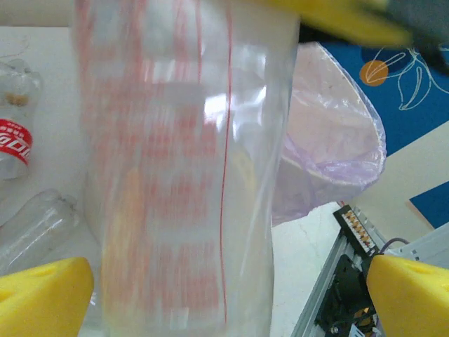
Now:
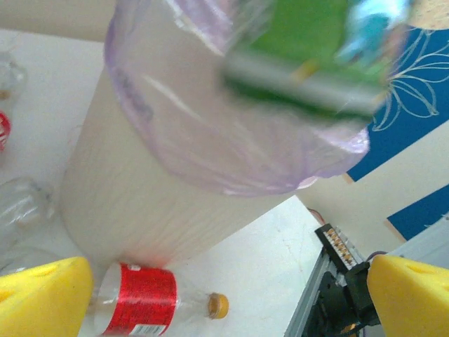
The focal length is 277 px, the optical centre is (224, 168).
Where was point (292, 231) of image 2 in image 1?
[309, 215]
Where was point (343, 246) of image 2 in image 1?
[361, 227]
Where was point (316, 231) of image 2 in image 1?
[334, 213]
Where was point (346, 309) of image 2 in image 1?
[360, 295]
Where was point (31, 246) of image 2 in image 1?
[62, 253]
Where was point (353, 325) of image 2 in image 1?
[366, 309]
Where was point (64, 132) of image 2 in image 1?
[82, 135]
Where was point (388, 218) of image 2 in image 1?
[411, 200]
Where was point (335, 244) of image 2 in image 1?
[353, 226]
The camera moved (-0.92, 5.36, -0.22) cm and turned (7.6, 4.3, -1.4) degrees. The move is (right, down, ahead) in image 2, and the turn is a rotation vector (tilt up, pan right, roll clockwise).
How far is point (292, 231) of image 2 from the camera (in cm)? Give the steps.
Same point in image 1: (309, 215)
Lens distortion: small
Without the rotation = (309, 215) rotated by (-7.6, -4.3, 1.4) degrees = (287, 254)
Disparity in y = 254 - 231 = 23 px
Pixels from centre = 254 - 168 = 86 px
Depth = (focal length × move down - pixels from centre × move ahead) / disparity = (277 × 5.36 - 86 × (-0.22)) / 23 = (1484.72 - (-18.92)) / 23 = 1503.64 / 23 = 65.4 cm
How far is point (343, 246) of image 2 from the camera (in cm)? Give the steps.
Same point in image 1: (361, 227)
Lens distortion: small
Without the rotation = (361, 227) rotated by (-7.6, -4.3, 1.4) degrees = (339, 267)
Disparity in y = 267 - 246 = 21 px
Pixels from centre = 267 - 168 = 99 px
Depth = (focal length × move down - pixels from centre × move ahead) / disparity = (277 × 5.36 - 99 × (-0.22)) / 21 = (1484.72 - (-21.78)) / 21 = 1506.5 / 21 = 71.7 cm
